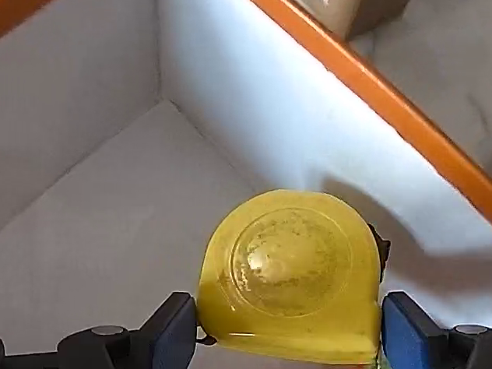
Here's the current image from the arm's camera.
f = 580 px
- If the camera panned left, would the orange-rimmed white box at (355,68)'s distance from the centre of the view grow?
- Yes
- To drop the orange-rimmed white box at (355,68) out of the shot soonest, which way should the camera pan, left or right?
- Left
